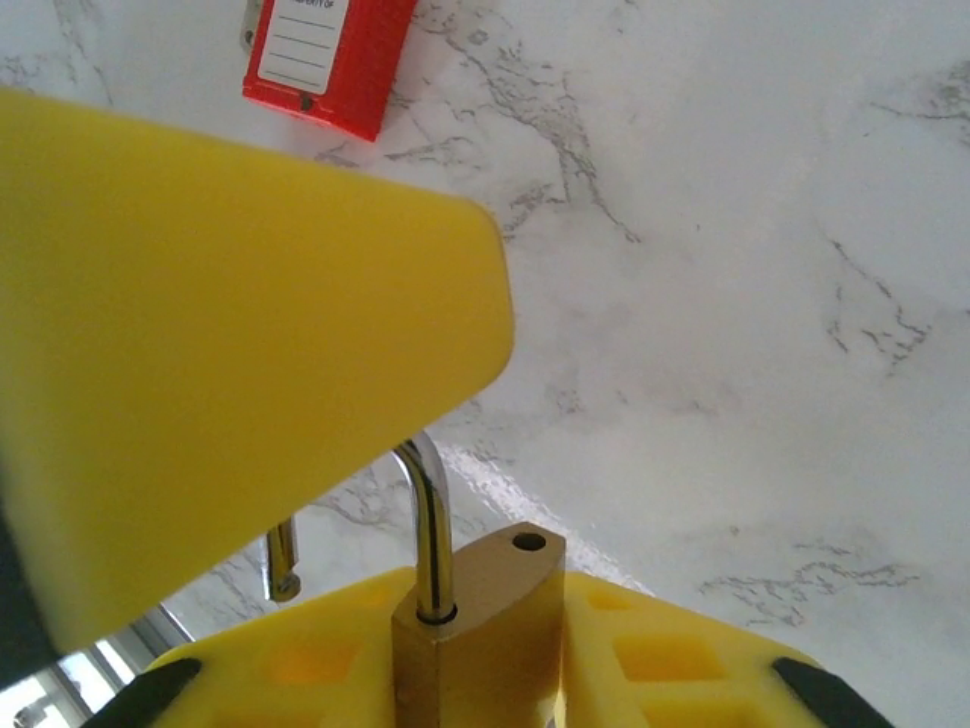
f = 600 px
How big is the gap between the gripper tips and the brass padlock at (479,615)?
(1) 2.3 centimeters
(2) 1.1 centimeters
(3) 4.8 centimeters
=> 1
